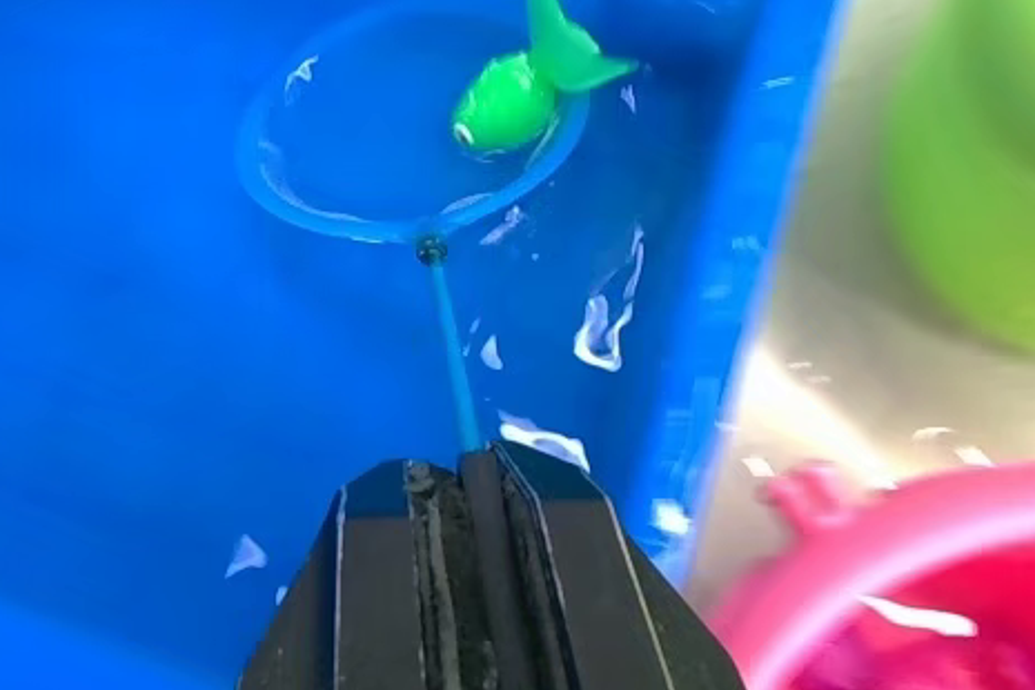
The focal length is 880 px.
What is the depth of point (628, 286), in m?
0.180
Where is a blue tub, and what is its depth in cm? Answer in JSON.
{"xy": [36, 375], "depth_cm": 20.1}
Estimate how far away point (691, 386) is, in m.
0.119
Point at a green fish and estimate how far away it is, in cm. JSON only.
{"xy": [521, 81], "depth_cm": 16.8}
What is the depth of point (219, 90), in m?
0.203
